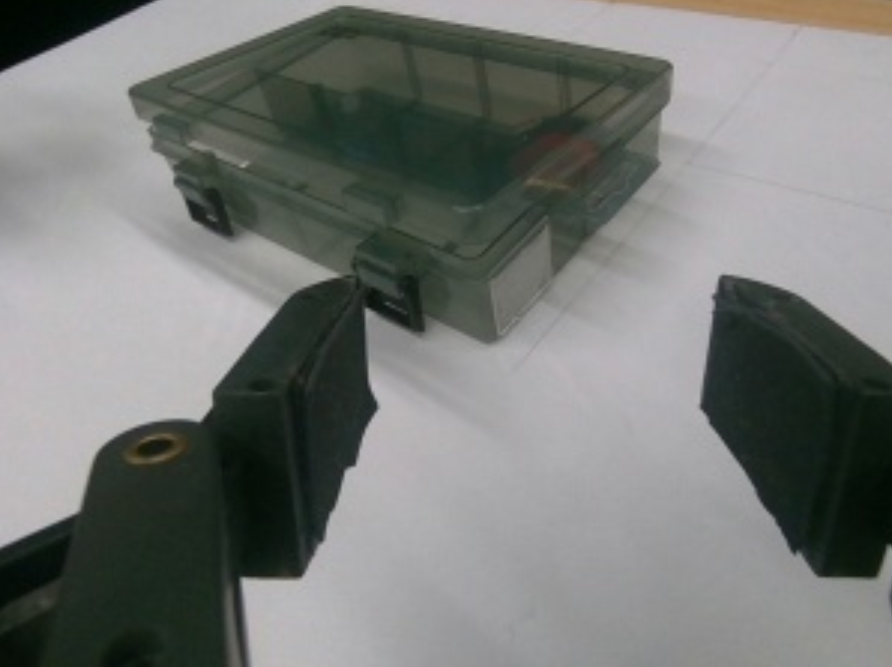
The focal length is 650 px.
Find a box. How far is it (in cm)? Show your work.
Location: (423, 148)
Endpoints: (150, 127), (616, 207)
Apparent size = √((616 - 150)² + (207 - 127)²) = 473 px
Actual size ≈ 20.1 cm
Distance from the camera = focal length × actual size / apparent size = 650 × 20.1 / 473 = 27.6 cm
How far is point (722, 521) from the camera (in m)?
0.174
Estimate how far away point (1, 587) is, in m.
0.063
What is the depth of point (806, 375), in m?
0.078
